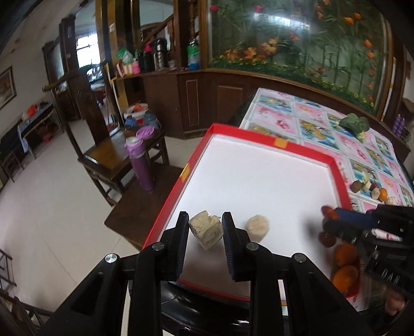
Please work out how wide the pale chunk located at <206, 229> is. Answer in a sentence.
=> To grasp the pale chunk located at <206, 229>, the gripper must open about 21 mm.
